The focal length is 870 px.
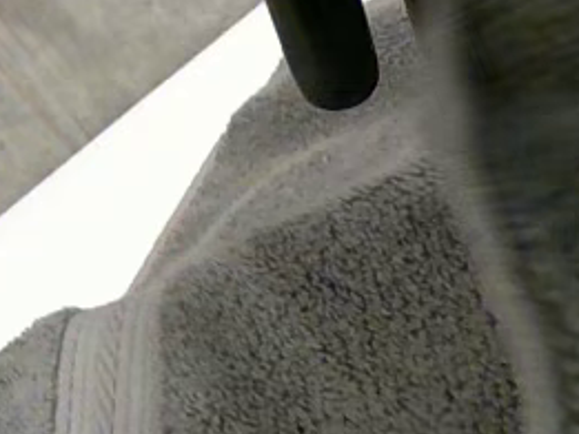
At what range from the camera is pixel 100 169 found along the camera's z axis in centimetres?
59.6

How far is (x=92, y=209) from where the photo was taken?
53.2 cm

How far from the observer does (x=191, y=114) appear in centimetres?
58.2

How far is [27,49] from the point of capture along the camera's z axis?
66.0cm

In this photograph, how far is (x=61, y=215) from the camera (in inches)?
22.10

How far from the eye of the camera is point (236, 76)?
1.956ft

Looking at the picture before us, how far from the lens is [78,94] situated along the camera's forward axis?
0.680 meters

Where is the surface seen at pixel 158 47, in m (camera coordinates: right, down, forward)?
(-0.103, -0.136, 0.709)

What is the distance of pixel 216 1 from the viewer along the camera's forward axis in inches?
28.75

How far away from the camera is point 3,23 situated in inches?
25.62
